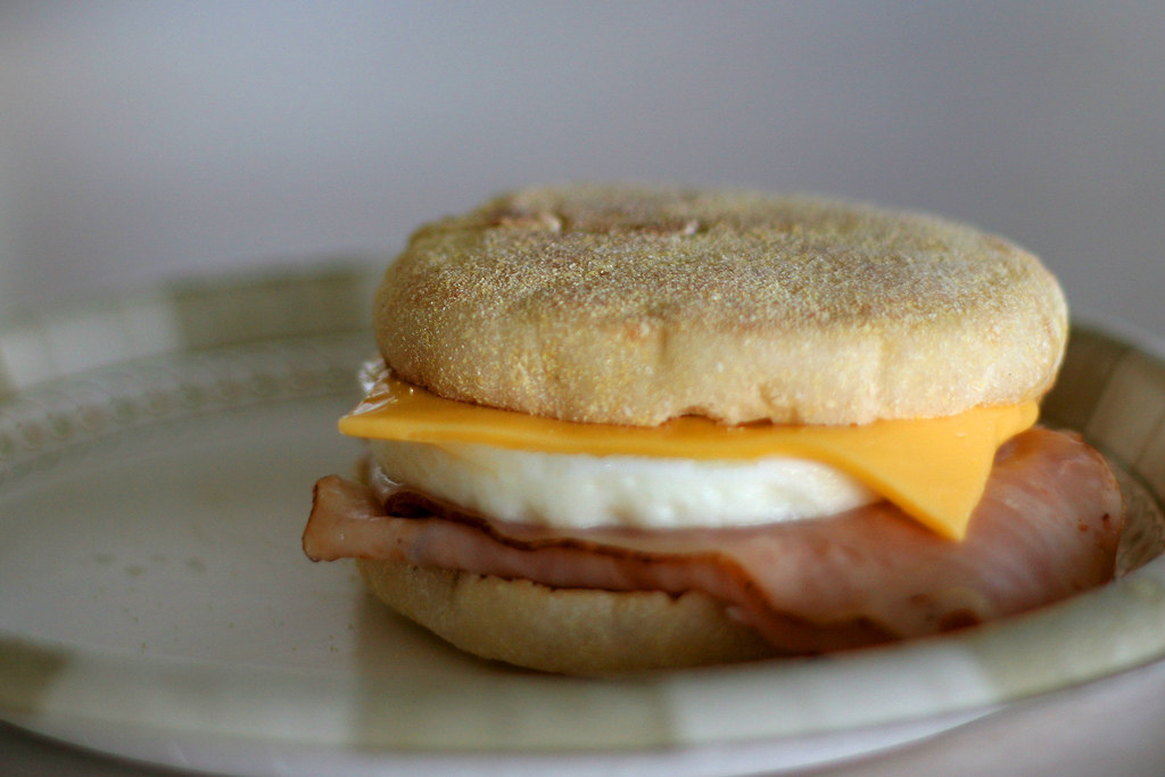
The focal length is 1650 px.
<question>Give me the range from the camera to the breakfast sandwich. No need to be exact. Write numbers in words.</question>
<answer>twenty-two centimetres</answer>
<question>does the camera sit more than 50 centimetres from the toasted muffin top
Answer yes or no.</question>
<answer>no</answer>
<question>The slice of ham at x=786, y=563 further away than the spot at x=146, y=504? Answer yes or no.</question>
<answer>no</answer>
<question>Tell me how far into the scene the orange cheese slice at x=864, y=452 sits, measured from the camera. No need to be exact. Write numbers in words.</question>
<answer>twenty-one centimetres</answer>
<question>What's the distance to the cooked egg white from the camera position? No need to be exact. Write numbers in words.</question>
<answer>twenty-two centimetres</answer>
